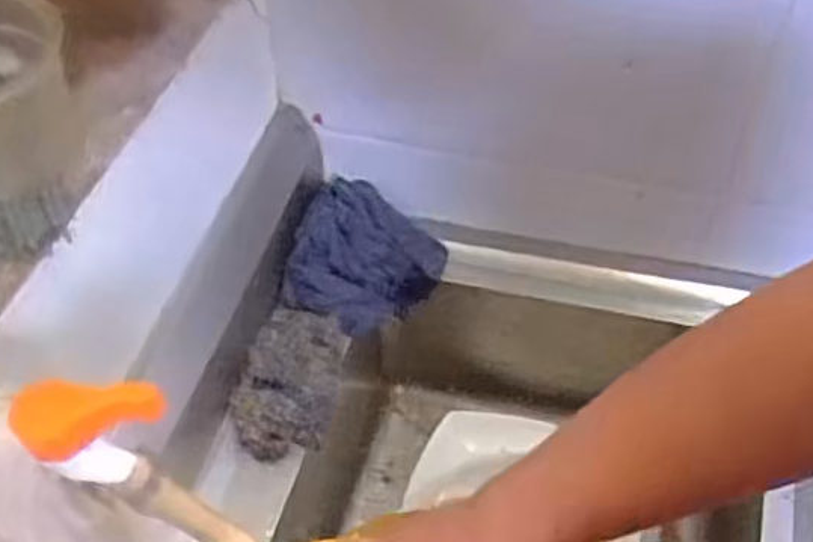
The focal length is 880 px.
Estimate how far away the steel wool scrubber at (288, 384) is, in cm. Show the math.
Edges: (312, 312), (262, 462)
True size ≈ 15.0 cm
Size in the image = √((312 − 262)² + (462 − 312)²) = 158 px
Depth = focal length × true size / size in the image = 880 × 15.0 / 158 = 83.5 cm
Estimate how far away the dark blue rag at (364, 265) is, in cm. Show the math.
Edges: (299, 222), (437, 285)
True size ≈ 15.7 cm
Size in the image = √((437 − 299)² + (285 − 222)²) = 152 px
Depth = focal length × true size / size in the image = 880 × 15.7 / 152 = 90.9 cm
